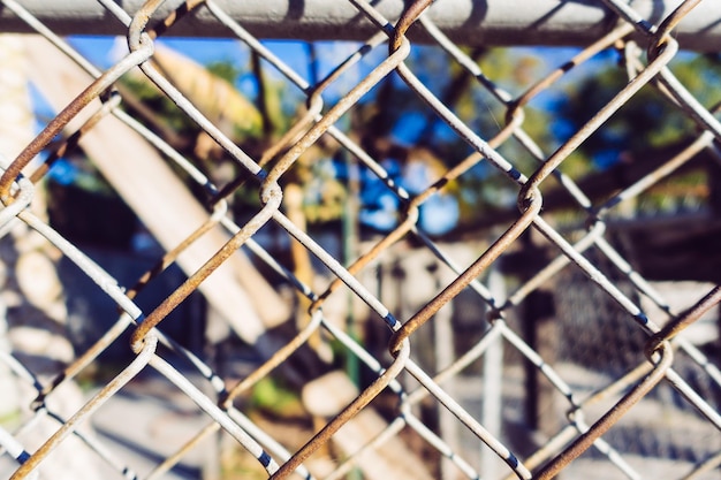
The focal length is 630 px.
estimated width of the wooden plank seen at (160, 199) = 0.22 m
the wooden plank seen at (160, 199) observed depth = 2.50 m
